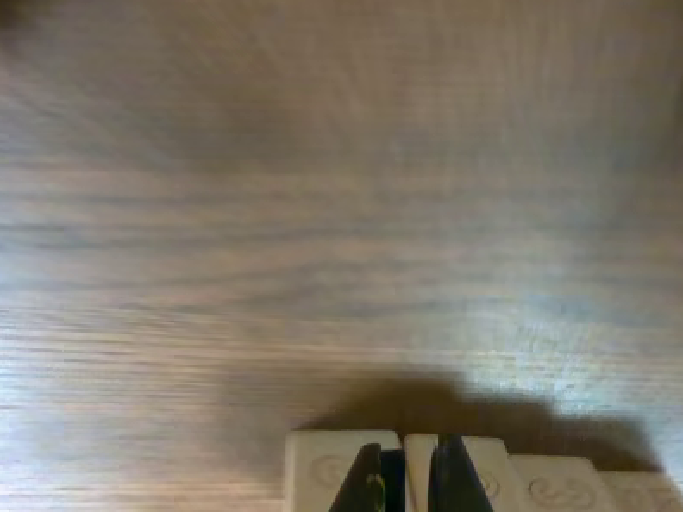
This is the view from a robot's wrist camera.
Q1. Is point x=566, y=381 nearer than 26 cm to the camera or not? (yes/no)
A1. Yes.

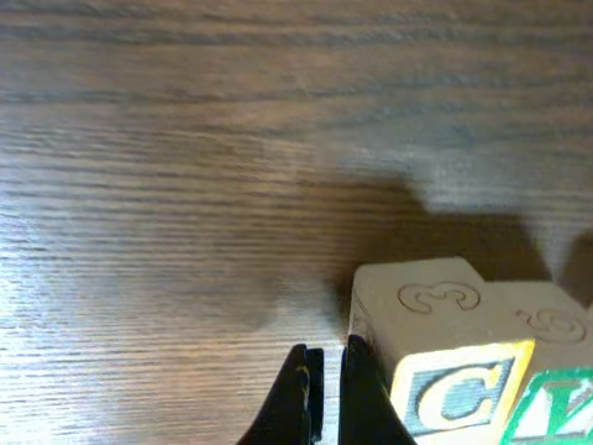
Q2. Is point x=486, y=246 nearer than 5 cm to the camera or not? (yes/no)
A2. No.

